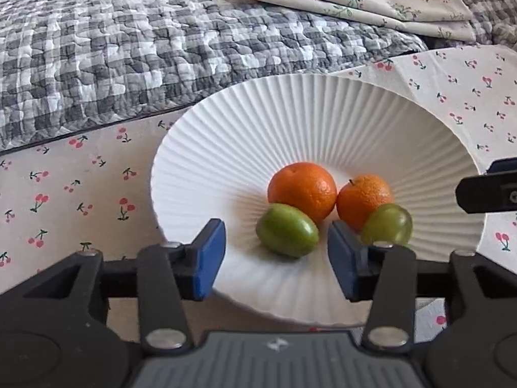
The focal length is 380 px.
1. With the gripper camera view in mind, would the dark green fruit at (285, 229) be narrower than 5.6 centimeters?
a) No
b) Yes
b
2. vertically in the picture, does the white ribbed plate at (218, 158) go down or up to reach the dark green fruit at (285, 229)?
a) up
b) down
b
